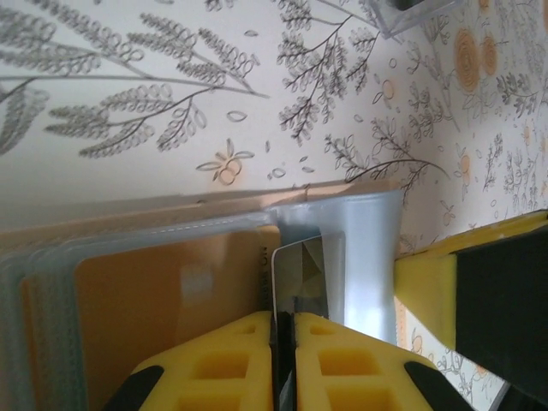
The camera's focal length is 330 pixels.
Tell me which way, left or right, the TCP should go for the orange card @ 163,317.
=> Left
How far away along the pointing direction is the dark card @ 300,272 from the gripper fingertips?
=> About 1.7 centimetres
